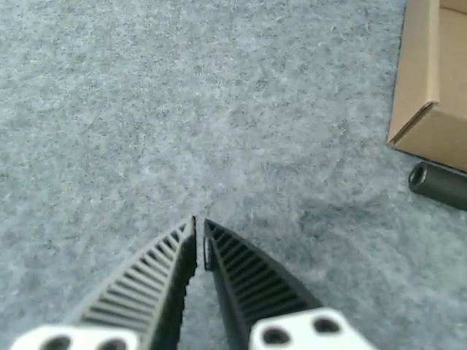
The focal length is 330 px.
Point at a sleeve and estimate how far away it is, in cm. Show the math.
Location: (439, 184)
Edge pixels: (435, 200), (446, 169)
Apparent size = √((446 - 435)² + (200 - 169)²) = 33 px
True size ≈ 1.8 cm
Distance from the camera = focal length · true size / apparent size = 330 · 1.8 / 33 = 18.0 cm
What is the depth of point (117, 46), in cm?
23.8
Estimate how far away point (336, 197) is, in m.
0.191
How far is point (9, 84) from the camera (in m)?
0.221
